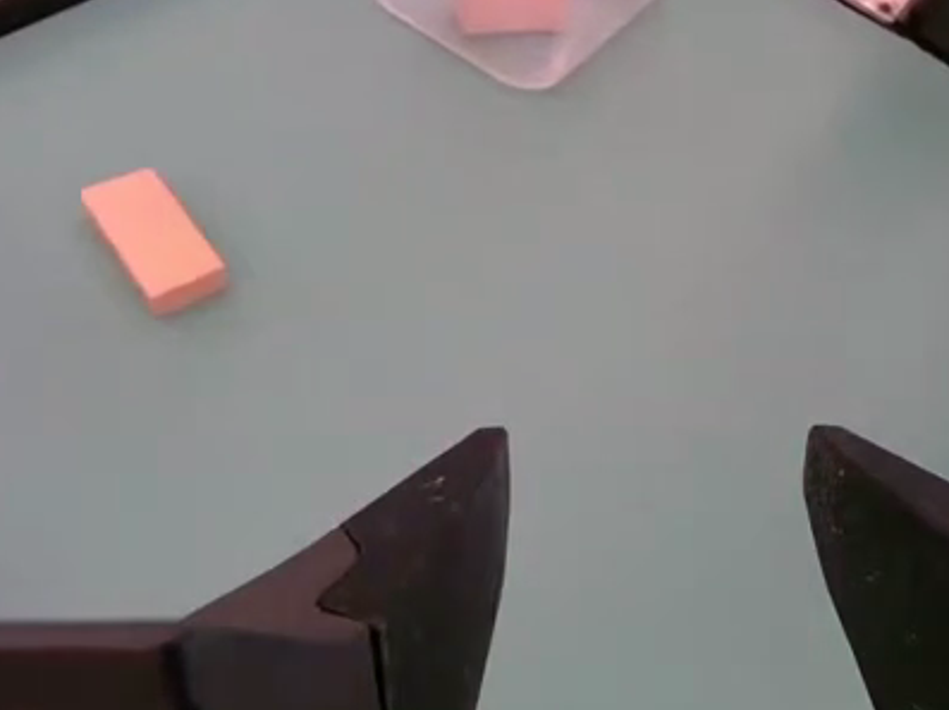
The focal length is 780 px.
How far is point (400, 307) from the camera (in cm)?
33.2
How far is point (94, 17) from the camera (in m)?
0.373
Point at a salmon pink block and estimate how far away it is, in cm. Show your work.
Pixel: (173, 261)
Endpoints: (121, 260), (187, 217)
Apparent size = √((187 − 121)² + (260 − 217)²) = 79 px
Actual size ≈ 3.0 cm
Depth = focal length × actual size / apparent size = 780 × 3.0 / 79 = 29.6 cm
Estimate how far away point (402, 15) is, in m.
0.424
